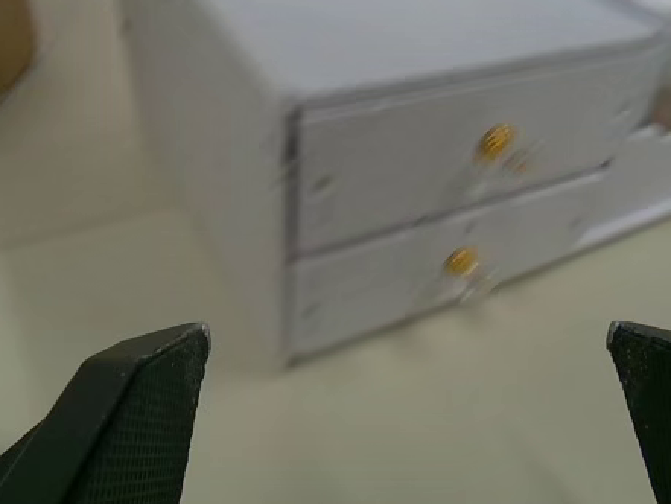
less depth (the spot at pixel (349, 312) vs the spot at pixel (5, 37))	spot at pixel (349, 312)
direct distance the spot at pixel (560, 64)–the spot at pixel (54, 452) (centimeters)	19.9
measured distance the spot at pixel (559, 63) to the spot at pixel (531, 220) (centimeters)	7.1
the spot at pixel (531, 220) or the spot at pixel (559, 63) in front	spot at pixel (559, 63)
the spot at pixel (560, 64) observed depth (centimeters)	20.5
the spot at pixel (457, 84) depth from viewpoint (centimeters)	18.7
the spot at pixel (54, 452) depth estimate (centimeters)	6.0
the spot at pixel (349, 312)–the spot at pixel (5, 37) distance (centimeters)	28.5
